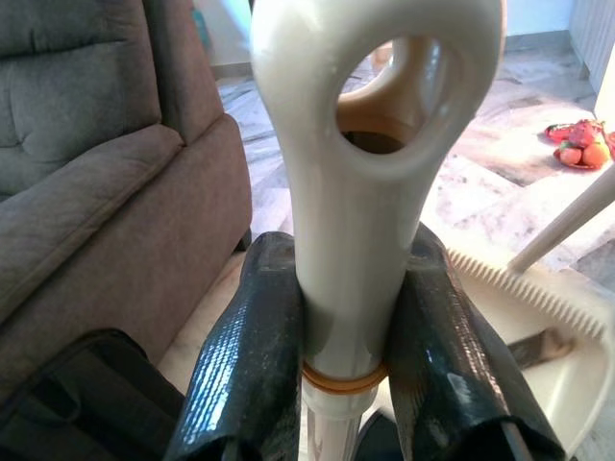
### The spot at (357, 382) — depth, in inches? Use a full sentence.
The estimated depth of the spot at (357, 382) from the camera is 3.3 inches.

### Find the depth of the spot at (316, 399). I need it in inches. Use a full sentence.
In this image, the depth of the spot at (316, 399) is roughly 3.8 inches.

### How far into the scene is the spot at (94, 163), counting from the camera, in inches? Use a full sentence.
The spot at (94, 163) sits 30.5 inches from the camera.

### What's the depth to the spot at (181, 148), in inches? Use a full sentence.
The spot at (181, 148) appears at a camera distance of 36.3 inches.

